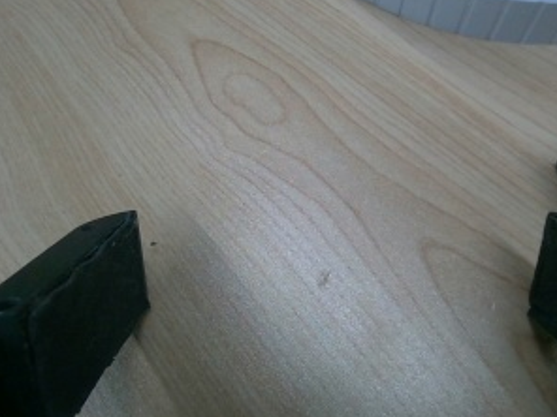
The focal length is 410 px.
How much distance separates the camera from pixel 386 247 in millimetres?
101

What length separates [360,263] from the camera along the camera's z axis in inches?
3.93

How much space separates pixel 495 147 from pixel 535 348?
2.15 inches

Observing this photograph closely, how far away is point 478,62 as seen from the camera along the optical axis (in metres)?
0.13

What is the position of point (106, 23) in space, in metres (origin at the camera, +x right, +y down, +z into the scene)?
(-0.059, -0.064, 0.142)

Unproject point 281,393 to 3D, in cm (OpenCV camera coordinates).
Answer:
(0.1, 4.0, 8.8)

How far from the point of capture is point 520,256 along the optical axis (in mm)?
99

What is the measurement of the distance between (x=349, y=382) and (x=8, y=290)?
0.217 ft

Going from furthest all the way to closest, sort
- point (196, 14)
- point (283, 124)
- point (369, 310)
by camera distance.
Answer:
point (196, 14) > point (283, 124) > point (369, 310)

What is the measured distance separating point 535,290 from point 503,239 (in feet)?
0.06

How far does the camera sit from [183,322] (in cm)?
9.6

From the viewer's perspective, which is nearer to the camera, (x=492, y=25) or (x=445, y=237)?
(x=445, y=237)

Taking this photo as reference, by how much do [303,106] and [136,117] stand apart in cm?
5.0

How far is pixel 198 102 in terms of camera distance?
12.5cm

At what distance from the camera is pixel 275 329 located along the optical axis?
0.309 feet

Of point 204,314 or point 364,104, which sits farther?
point 364,104

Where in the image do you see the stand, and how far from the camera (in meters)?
[512, 4], 0.119 meters

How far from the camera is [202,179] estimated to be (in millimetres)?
113
